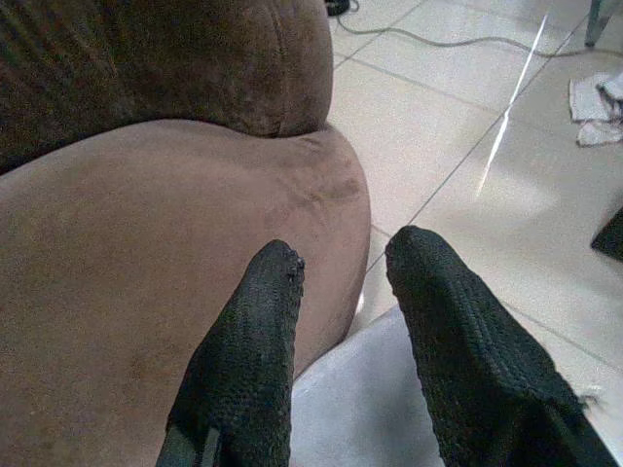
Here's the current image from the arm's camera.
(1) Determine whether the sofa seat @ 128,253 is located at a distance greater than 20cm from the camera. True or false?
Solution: True
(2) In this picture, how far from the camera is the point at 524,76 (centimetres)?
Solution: I'd say 122.9cm.
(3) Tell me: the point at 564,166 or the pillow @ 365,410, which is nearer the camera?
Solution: The pillow @ 365,410, I think.
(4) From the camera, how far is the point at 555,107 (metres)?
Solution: Roughly 1.135m from the viewpoint.
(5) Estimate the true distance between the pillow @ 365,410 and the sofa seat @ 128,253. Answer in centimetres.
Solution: Straight line: 30.4cm.
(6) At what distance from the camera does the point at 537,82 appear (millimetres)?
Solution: I'd estimate 1204mm.
